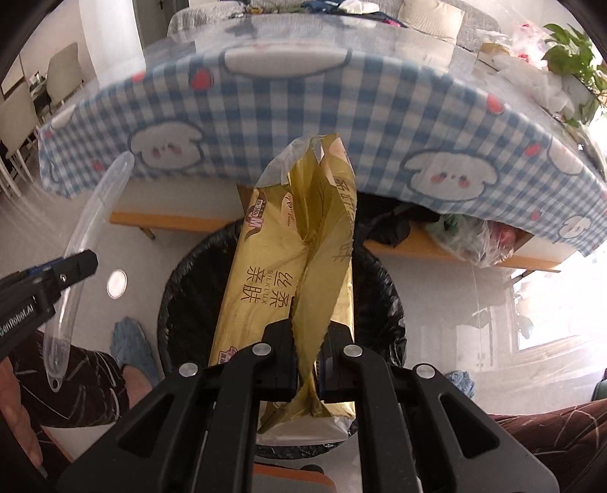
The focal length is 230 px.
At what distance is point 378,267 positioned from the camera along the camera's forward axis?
263mm

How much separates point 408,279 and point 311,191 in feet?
1.57

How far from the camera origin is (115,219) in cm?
41.0

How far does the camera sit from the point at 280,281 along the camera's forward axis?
5.63 inches

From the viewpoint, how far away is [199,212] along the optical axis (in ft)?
1.28

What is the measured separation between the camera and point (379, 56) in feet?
0.43

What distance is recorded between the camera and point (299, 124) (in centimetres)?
19.4

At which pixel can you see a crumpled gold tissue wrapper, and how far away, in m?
(288,273), 0.146 m

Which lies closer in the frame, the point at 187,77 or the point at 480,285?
the point at 187,77

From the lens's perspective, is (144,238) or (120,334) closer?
(120,334)

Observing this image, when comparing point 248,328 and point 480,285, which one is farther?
point 480,285

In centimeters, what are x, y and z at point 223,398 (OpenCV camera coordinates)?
(-2.4, 4.3, 5.3)

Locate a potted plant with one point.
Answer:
(569,49)

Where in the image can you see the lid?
(89,235)

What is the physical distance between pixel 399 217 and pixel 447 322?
1.056 feet

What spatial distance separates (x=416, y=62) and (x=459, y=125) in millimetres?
70

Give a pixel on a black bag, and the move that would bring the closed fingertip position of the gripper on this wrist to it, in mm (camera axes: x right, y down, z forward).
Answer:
[182, 288], offset (-158, 15, 127)

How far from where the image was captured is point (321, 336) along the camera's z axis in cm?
7.5

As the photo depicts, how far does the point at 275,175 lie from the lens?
6.09 inches

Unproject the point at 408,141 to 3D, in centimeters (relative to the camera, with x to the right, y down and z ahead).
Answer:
(9.4, -10.0, 19.3)

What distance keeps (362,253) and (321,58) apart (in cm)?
21.0
